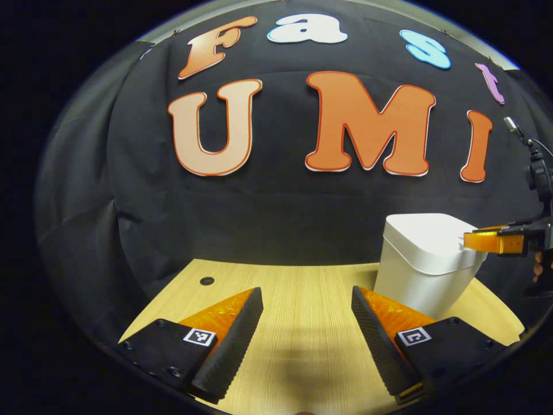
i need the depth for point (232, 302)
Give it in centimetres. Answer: 11 centimetres
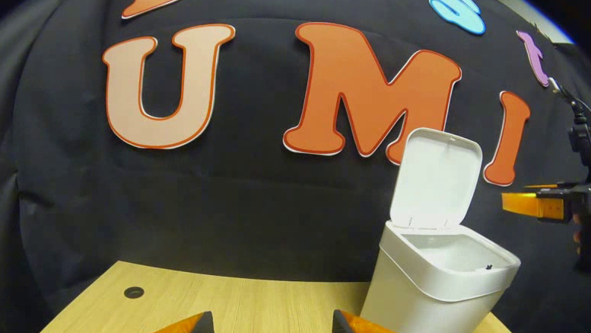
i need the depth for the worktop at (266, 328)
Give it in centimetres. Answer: 37 centimetres
